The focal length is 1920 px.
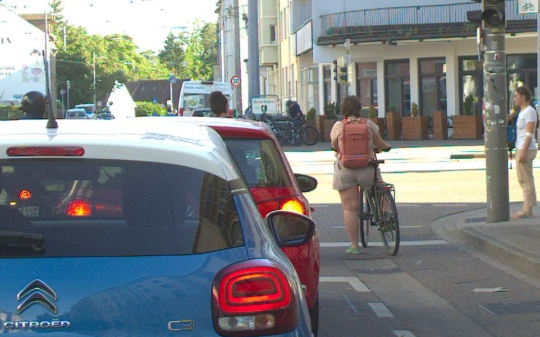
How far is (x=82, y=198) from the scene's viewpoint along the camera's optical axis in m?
5.72

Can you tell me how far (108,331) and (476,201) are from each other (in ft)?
76.3

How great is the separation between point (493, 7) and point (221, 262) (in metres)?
69.1

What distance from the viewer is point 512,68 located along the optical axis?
227 ft

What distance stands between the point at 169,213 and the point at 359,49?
68.5 meters

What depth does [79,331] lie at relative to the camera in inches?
220

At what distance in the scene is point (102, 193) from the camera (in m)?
5.85

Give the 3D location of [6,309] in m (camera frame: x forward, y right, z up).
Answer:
(5.61, -0.76, -0.41)

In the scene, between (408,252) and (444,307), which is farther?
(408,252)

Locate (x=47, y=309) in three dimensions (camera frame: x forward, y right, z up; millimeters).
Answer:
(5583, -641, -404)

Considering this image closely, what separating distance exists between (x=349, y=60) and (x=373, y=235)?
190 ft

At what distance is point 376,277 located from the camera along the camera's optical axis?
17.9m

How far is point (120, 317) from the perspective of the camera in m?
5.64

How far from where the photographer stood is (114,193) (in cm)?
578

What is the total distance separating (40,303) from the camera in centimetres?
547

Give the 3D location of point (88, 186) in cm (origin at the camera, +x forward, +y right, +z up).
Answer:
(586, -55, -5)

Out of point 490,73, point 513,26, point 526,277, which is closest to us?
point 526,277

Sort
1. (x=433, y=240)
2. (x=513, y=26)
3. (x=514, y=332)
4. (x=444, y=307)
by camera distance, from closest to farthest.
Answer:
(x=514, y=332), (x=444, y=307), (x=433, y=240), (x=513, y=26)

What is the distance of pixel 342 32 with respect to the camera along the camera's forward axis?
7392 centimetres

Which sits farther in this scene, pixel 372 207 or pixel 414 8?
pixel 414 8

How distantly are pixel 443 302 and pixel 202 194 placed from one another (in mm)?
9842

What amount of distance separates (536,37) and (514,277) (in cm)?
5175

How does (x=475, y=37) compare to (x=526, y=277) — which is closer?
(x=526, y=277)
